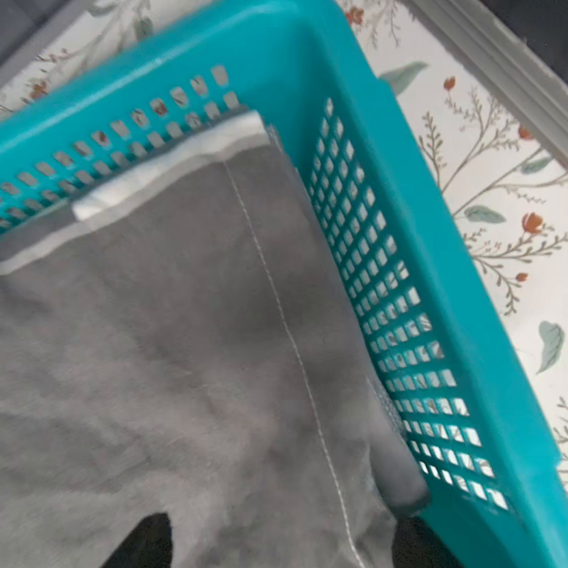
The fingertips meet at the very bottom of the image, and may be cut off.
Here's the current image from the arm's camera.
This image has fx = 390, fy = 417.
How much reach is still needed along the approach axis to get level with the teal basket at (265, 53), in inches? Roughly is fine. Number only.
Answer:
5
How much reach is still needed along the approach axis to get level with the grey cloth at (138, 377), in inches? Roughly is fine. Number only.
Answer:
3
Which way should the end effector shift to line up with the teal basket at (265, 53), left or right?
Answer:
left
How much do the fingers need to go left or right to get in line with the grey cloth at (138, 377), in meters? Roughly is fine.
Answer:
0.07 to the left
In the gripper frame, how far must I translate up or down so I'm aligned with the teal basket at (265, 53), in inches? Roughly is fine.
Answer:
4 up
